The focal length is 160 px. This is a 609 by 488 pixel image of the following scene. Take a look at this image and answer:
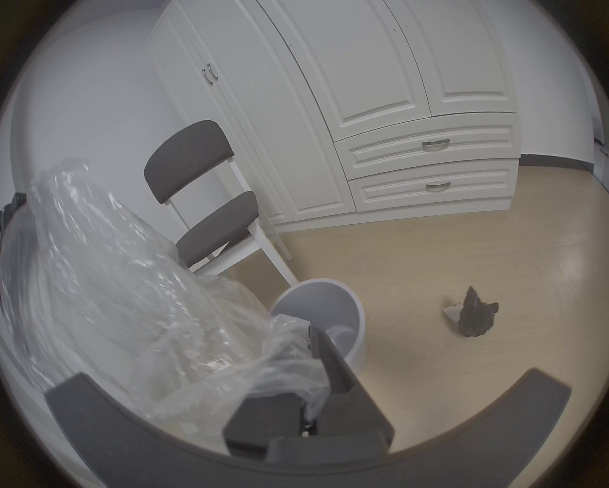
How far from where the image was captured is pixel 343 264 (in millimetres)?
719

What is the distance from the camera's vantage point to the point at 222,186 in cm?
121.3

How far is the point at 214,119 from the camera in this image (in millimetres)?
698

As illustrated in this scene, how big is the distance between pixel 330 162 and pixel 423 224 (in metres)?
0.523

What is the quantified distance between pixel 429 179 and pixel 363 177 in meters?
0.288

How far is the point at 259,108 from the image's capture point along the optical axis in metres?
0.604

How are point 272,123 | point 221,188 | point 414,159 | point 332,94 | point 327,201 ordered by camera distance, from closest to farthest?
1. point 332,94
2. point 414,159
3. point 272,123
4. point 327,201
5. point 221,188

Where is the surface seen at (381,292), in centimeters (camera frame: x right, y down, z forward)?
(27.2, 16.7, 53.8)

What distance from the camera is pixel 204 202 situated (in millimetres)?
1107

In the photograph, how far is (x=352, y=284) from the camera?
2.043 feet

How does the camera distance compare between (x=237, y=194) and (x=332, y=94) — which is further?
(x=237, y=194)

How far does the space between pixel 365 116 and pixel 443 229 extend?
57.0 centimetres

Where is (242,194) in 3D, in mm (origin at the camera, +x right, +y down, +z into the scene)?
(-241, -194, 604)

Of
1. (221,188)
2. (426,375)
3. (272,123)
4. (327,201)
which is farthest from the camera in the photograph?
(221,188)

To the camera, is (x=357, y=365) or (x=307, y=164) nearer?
(x=357, y=365)

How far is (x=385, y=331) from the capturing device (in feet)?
1.420

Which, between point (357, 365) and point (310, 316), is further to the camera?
point (310, 316)

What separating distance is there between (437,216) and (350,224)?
0.461m

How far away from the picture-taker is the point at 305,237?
1.024 meters

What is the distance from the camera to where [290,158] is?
2.457ft

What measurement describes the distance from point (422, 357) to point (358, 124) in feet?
2.627

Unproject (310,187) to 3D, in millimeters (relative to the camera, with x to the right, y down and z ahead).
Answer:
(31, -295, 831)

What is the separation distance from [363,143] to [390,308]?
621 millimetres
